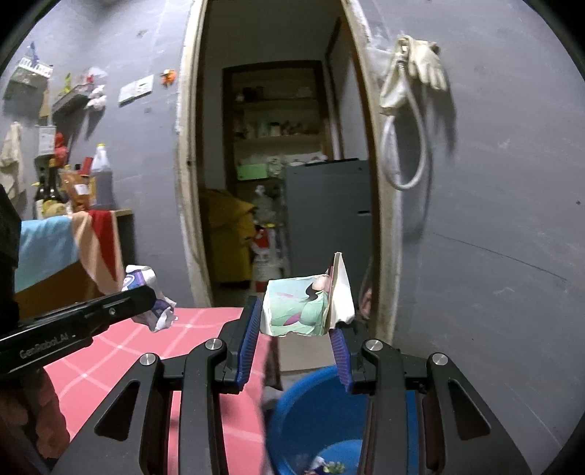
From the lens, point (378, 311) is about 0.858 m away.
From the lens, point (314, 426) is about 0.320 m away.
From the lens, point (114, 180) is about 0.654 m away.
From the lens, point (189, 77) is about 0.612 m away.
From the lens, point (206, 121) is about 1.736 m away.
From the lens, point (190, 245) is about 0.739 m away.
